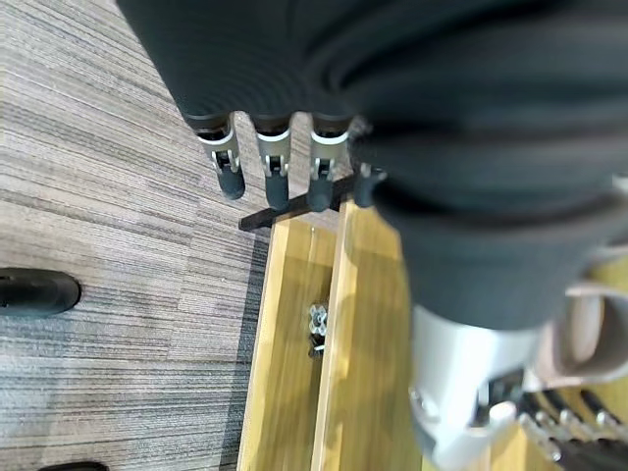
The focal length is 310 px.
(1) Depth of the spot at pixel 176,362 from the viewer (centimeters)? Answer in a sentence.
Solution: The distance between the lens and the spot at pixel 176,362 is 52 cm.
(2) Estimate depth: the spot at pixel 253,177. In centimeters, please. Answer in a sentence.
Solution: Seen from the camera, the spot at pixel 253,177 lies at a depth of 62 cm.
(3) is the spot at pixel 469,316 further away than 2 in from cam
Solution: yes
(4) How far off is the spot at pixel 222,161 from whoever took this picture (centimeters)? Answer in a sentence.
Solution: The camera is separated from the spot at pixel 222,161 by 15 cm.
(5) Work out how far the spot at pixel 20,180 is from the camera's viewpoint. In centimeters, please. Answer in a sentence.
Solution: From where the picture was taken, the spot at pixel 20,180 is about 42 cm away.
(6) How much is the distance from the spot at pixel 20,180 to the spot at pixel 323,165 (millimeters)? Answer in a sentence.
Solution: The vector from the spot at pixel 20,180 to the spot at pixel 323,165 has a length of 510 mm.
